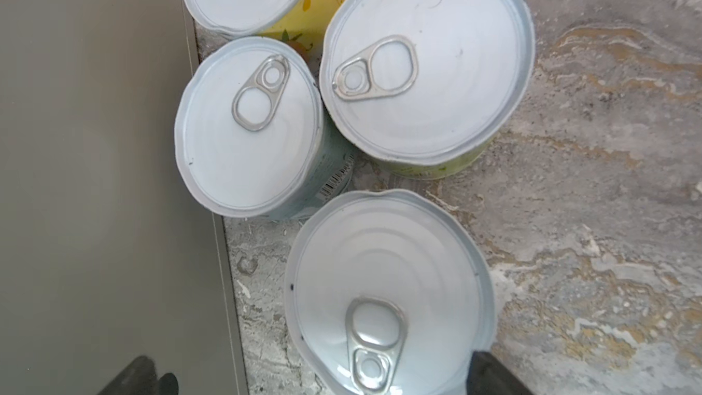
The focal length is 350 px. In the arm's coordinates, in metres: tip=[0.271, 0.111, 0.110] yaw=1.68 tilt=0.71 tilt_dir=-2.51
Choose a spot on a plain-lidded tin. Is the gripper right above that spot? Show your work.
Plain-lidded tin: at (430, 38)
Going straight down, the gripper lands at: (343, 335)
Error right in the picture ≈ 0.035 m
Error up in the picture ≈ 0.102 m
Picture right, in the arm's axes = (cos(yaw), sin(yaw)) = (cos(1.68), sin(1.68)) = (-0.109, 0.994)
Picture up, in the arm's axes = (-sin(yaw), cos(yaw)) = (-0.994, -0.109)
Move = error right × picture right + error up × picture up = 0.035 × (-0.109, 0.994) + 0.102 × (-0.994, -0.109) = (-0.105, 0.024) m
Target = tip + move = (0.271, 0.111) + (-0.105, 0.024) = (0.166, 0.135) m
Length of the move = √((-0.105)² + 0.024²) = 0.108 m
Lined up (within 0.02 m)? 0.108 ≥ 0.02, so no
